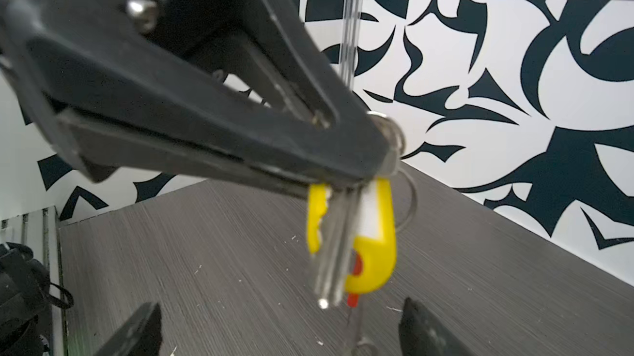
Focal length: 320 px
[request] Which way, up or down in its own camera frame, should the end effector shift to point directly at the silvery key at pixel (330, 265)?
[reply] Up.
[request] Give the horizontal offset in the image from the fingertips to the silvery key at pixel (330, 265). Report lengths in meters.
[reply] Right: 0.011m.
